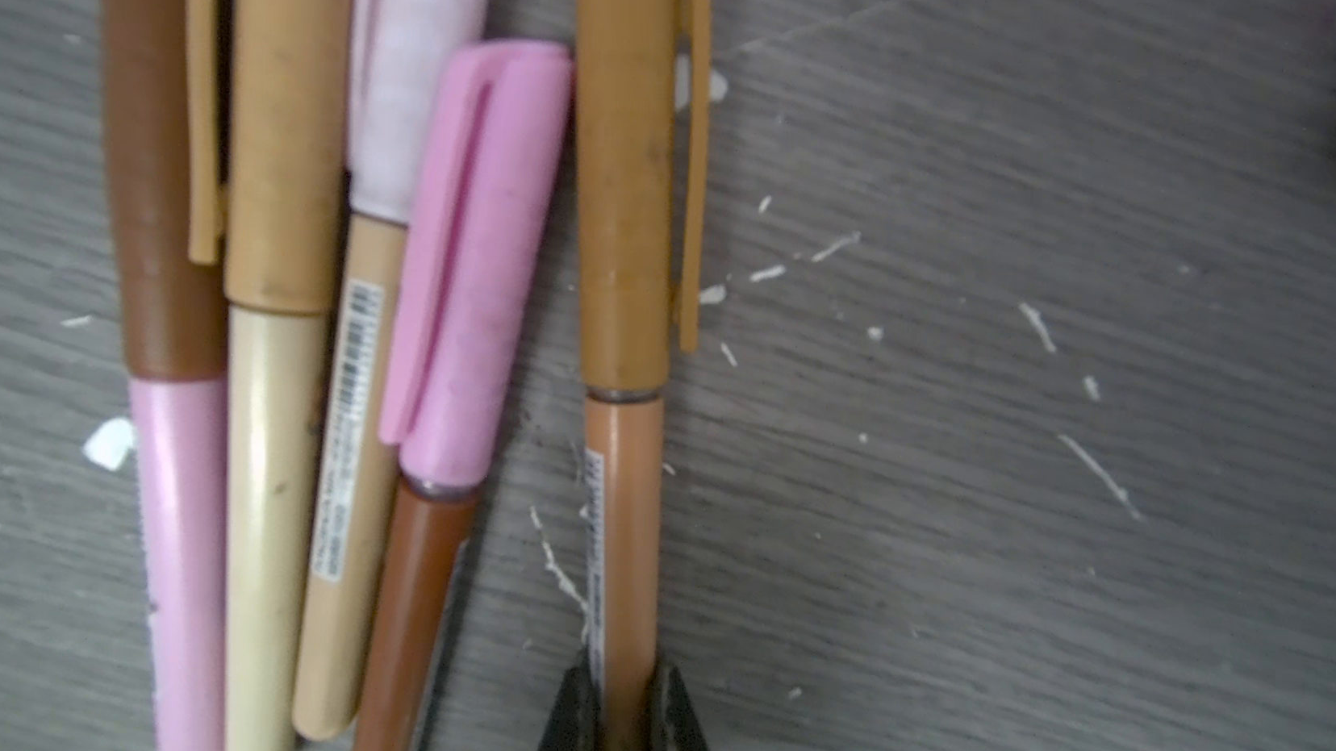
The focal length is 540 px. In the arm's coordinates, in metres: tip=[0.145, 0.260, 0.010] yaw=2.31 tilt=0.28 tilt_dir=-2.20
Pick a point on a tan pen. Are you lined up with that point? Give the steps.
Tan pen: pixel (624, 531)
Spot straight below the gripper: (615, 693)
Gap right in the picture: about 0.001 m
Gap up in the picture: about 0.033 m
Picture right, in the arm's axes = (cos(yaw), sin(yaw)) = (cos(2.31), sin(2.31)) = (-0.674, 0.739)
Picture up, in the arm's axes = (-sin(yaw), cos(yaw)) = (-0.739, -0.674)
Move = gap right * picture right + gap up * picture up = 0.001 * (-0.674, 0.739) + 0.033 * (-0.739, -0.674) = (-0.025, -0.022) m
Target = tip + move = (0.145, 0.260) + (-0.025, -0.022) = (0.120, 0.238) m
Distance to move = sqrt((-0.025)^2 + (-0.022)^2) = 0.033 m
Lined up (within 0.02 m)? 0.033 >= 0.02, so no
